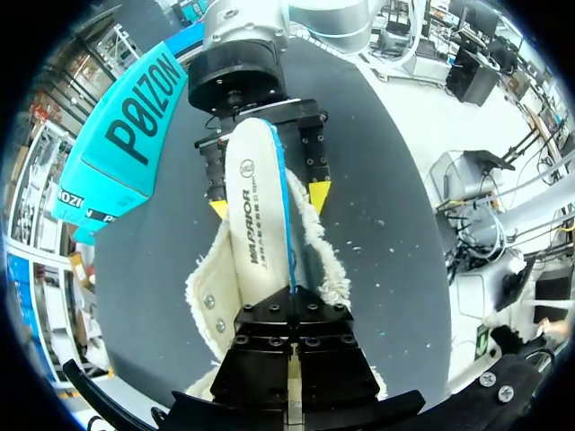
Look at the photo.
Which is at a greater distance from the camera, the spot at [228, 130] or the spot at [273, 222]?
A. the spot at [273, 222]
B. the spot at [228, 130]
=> B.
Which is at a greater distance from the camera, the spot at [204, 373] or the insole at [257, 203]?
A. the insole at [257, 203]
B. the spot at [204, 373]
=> B.
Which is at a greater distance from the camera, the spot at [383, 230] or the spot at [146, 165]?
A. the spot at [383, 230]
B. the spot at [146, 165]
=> B.
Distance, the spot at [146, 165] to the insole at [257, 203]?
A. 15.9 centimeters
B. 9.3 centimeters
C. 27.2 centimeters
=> C.
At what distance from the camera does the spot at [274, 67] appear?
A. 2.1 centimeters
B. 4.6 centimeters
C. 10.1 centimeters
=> C.
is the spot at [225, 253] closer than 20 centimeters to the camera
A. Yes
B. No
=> A.
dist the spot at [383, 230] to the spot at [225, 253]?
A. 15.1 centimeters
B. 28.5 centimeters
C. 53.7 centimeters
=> A.
